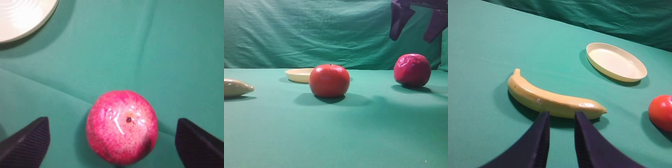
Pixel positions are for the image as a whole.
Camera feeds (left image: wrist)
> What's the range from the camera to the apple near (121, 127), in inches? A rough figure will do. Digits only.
6
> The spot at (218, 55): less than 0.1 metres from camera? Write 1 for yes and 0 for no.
0
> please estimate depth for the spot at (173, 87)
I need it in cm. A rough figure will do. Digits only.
24
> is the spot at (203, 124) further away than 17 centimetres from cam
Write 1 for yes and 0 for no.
1
